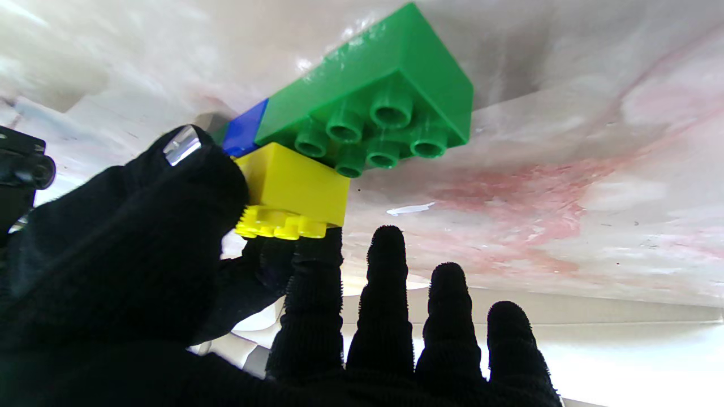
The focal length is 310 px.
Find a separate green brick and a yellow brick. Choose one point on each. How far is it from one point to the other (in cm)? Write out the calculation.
Separate green brick: pixel (375, 111), depth ≈ 7.4 cm
Yellow brick: pixel (297, 188), depth ≈ 9.9 cm
Gap in the image plane ≈ 2.9 cm
Depth gap = 9.9 - 7.4 = 2.5 cm
Total distance = √(gap in the image plane² + depth gap²) = √(2.9² + 2.5²) = 3.8 cm
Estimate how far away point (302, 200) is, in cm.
10.0
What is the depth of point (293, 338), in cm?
10.9
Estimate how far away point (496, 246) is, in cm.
24.6
